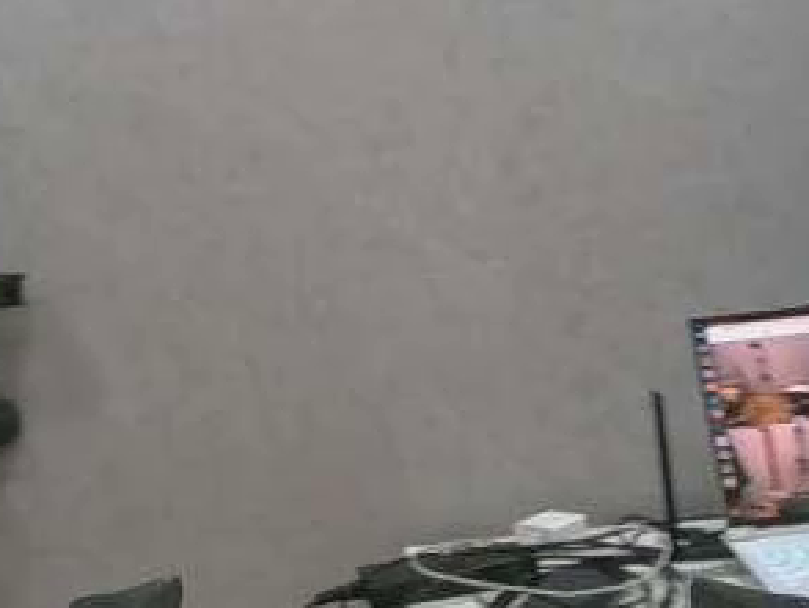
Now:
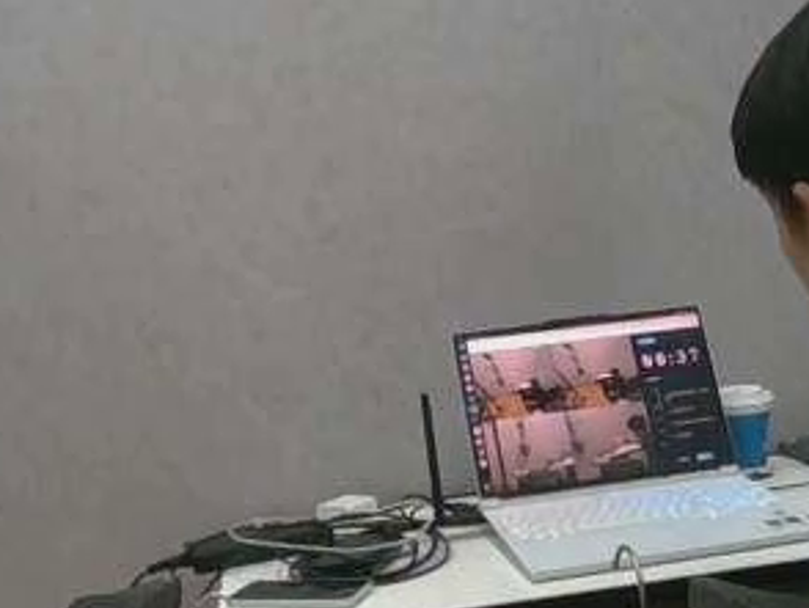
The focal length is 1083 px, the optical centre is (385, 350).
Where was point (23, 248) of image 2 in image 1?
[174, 215]
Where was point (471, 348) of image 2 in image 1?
[714, 336]
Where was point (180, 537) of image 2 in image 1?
[353, 562]
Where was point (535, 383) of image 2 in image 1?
[800, 383]
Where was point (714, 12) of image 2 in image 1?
out of view
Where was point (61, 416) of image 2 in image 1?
[216, 410]
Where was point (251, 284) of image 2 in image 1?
[437, 256]
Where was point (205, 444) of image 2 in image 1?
[380, 445]
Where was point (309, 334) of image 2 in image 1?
[505, 316]
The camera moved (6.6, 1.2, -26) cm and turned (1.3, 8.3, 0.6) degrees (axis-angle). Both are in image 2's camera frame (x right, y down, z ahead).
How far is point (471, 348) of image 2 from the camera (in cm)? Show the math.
Same point in image 1: (714, 336)
Lens distortion: small
With the camera's turn undone = (714, 336) rotated by (-1.3, -8.3, -0.6) degrees = (549, 358)
Disparity in x = 549 - 471 = 78 px
Pixels from centre = 549 - 385 = 164 px
Depth = (focal length · move right - pixels from centre · move ahead) / disparity = (1083 · 6.6 - 164 · (-26)) / 78 = (7147.8 - (-4264)) / 78 = 11411.8 / 78 = 146.3 cm
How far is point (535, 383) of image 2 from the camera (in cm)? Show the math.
Same point in image 1: (800, 383)
Lens distortion: small
With the camera's turn undone = (800, 383) rotated by (-1.3, -8.3, -0.6) degrees = (629, 402)
Disparity in x = 629 - 535 = 94 px
Pixels from centre = 629 - 385 = 244 px
Depth = (focal length · move right - pixels from centre · move ahead) / disparity = (1083 · 6.6 - 244 · (-26)) / 94 = (7147.8 - (-6344)) / 94 = 13491.8 / 94 = 143.5 cm
